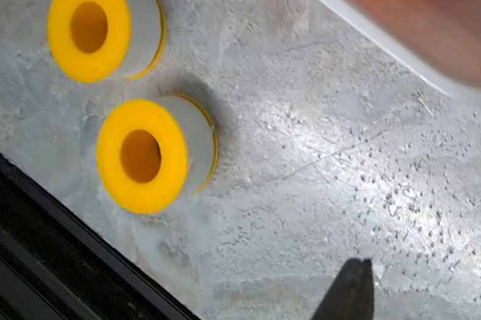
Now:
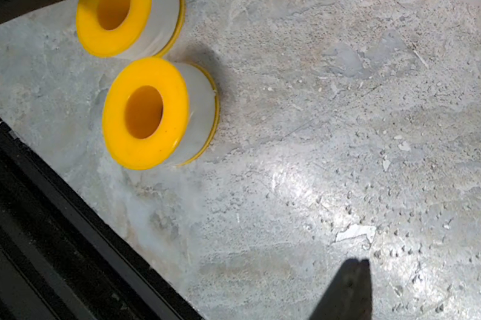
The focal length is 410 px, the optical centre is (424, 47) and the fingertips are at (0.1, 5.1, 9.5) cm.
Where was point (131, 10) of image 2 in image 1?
[109, 33]
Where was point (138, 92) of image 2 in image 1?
[132, 135]
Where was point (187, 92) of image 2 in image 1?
[184, 139]
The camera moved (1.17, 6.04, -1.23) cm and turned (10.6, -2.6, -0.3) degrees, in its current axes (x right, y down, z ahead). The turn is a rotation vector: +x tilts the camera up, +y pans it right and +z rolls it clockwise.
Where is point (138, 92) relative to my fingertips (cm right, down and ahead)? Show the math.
Match in image 1: (132, 135)
Lens distortion: small
Corrected for the turn = (132, 135) rotated by (-10.6, 2.6, 0.3) degrees = (143, 213)
Shift in y = 213 − 92 = 121 px
Pixels from centre = 213 − 47 = 166 px
Depth = (focal length × move down − pixels from centre × move ahead) / shift = (410 × 6.04 − 166 × (-1.23)) / 121 = (2476.4 − (-204.18)) / 121 = 2680.58 / 121 = 22.2 cm
Right of the camera ≈ -15.6 cm
Down from the camera ≈ 2.3 cm
Offset = (right, down, depth) − fingertips = (-15.6, 2.3, 22.2) − (0.1, 5.1, 9.5) = (-15.7, -2.8, 12.7) cm
Between the fingers? no
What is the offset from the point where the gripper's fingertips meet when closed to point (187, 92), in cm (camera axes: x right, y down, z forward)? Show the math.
Match in image 1: (184, 139)
Lens distortion: small
Corrected for the turn = (184, 139) rotated by (-10.6, 2.6, 0.3) degrees = (194, 218)
Shift in y = 218 − 92 = 126 px
Pixels from centre = 218 − 47 = 171 px
Depth = (focal length × move down − pixels from centre × move ahead) / shift = (410 × 6.04 − 171 × (-1.23)) / 126 = (2476.4 − (-210.33)) / 126 = 2686.73 / 126 = 21.3 cm
Right of the camera ≈ -12.4 cm
Down from the camera ≈ 2.2 cm
Offset = (right, down, depth) − fingertips = (-12.4, 2.2, 21.3) − (0.1, 5.1, 9.5) = (-12.5, -2.9, 11.8) cm
Between the fingers? no
